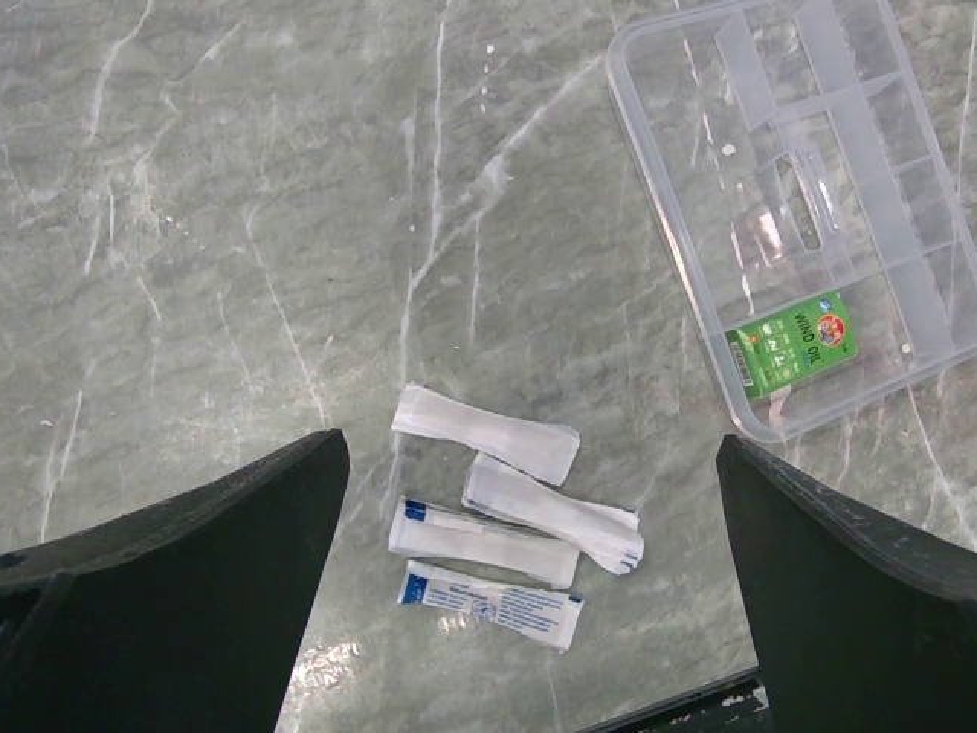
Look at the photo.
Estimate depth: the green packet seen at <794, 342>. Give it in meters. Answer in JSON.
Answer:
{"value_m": 0.313}
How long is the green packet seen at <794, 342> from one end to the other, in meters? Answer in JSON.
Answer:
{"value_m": 0.059}
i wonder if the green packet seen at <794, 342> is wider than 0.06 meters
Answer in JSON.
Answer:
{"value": false}
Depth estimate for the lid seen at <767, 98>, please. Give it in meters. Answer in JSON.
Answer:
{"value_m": 0.342}
